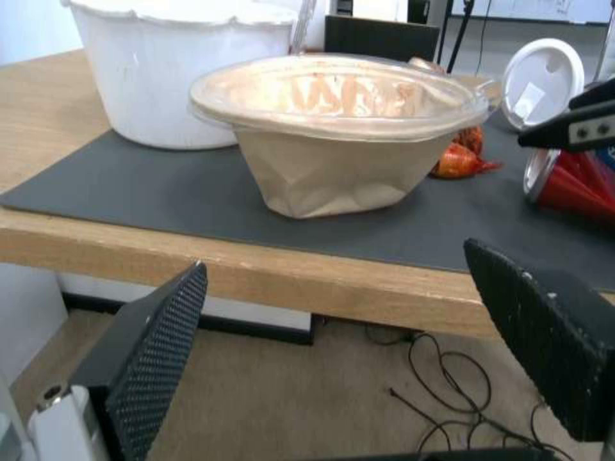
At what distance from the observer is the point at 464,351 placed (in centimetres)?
119.4

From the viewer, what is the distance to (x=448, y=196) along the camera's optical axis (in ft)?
0.870

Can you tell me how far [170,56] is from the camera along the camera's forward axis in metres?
0.249

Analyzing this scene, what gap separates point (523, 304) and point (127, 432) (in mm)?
104

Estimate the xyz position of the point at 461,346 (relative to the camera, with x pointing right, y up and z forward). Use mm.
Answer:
(604, -328, 1207)

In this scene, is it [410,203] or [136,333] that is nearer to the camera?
[136,333]

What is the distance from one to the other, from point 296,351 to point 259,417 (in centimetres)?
23.5

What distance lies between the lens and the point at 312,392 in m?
1.025

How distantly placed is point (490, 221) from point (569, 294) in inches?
7.14

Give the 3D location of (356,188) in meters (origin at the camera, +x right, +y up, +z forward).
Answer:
(0.034, 0.023, 0.214)

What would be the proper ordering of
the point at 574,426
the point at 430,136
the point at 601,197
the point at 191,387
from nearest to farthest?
the point at 574,426 < the point at 430,136 < the point at 601,197 < the point at 191,387

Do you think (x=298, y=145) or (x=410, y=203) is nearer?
(x=298, y=145)

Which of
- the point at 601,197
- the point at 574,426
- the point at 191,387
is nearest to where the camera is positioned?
the point at 574,426

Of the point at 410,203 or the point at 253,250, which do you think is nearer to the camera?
the point at 253,250

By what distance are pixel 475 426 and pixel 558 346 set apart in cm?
111.6

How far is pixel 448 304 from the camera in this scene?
17.9 centimetres

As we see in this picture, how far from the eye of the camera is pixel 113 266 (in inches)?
7.78

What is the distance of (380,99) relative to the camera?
0.903 ft

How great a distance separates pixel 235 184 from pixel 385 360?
3.326ft

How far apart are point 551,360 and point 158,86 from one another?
0.285 metres

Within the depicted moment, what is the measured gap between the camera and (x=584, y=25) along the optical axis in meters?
2.158

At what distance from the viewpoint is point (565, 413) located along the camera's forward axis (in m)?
0.073

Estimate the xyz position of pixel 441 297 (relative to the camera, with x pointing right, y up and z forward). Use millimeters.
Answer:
(77, -28, 179)
